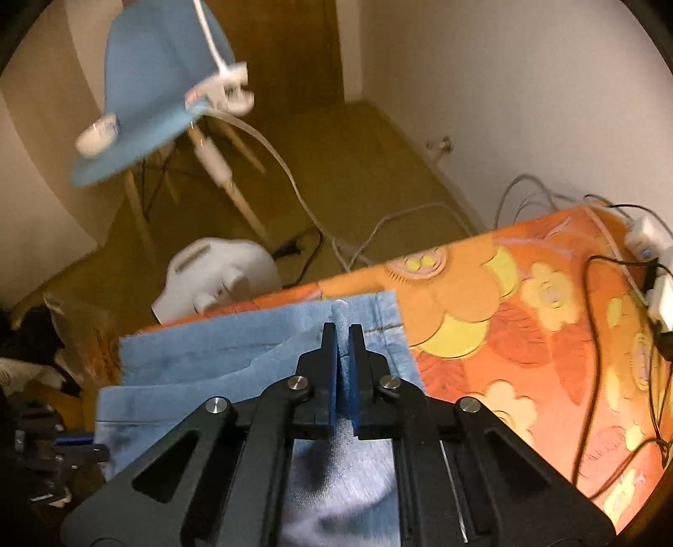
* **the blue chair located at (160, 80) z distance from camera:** 0.429 meters
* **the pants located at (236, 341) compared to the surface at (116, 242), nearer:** The pants located at (236, 341)
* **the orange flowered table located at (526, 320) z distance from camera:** 0.163 meters
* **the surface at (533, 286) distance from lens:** 0.178 meters
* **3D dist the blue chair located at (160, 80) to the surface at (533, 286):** 0.846 meters
